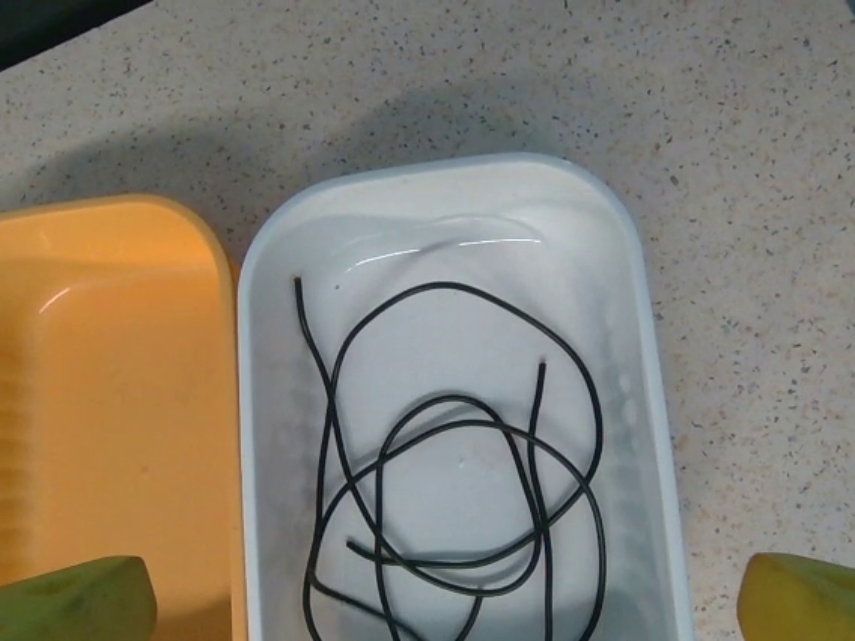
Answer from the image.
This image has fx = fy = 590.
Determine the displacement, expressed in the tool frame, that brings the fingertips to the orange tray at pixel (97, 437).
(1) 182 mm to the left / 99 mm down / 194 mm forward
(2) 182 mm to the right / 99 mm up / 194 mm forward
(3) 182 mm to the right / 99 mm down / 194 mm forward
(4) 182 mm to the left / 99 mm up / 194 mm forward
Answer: 1
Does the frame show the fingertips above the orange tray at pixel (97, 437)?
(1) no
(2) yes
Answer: 1
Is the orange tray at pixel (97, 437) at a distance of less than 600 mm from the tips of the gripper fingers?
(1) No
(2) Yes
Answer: 2
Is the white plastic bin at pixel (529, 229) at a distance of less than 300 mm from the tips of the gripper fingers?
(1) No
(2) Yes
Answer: 2
